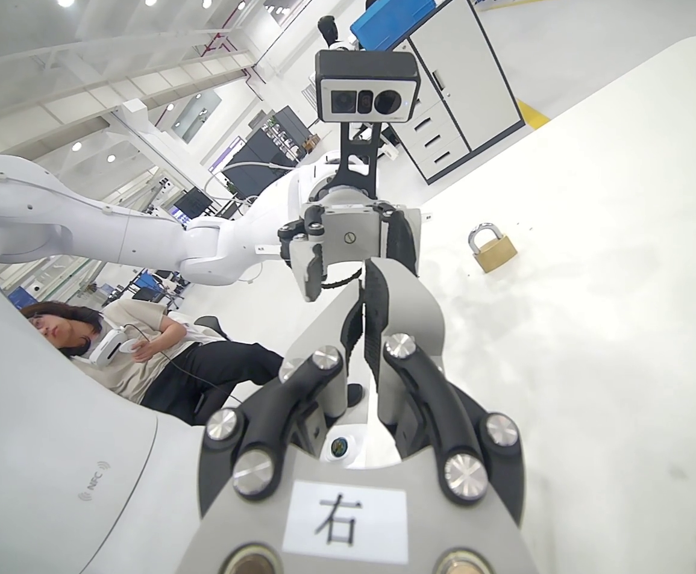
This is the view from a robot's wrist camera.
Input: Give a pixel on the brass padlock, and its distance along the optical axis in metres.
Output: column 493, row 252, 0.34 metres
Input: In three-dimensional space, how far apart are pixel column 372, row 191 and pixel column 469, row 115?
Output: 2.04 metres.
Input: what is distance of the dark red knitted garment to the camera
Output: I'd need a view that shows the dark red knitted garment, and this one doesn't.
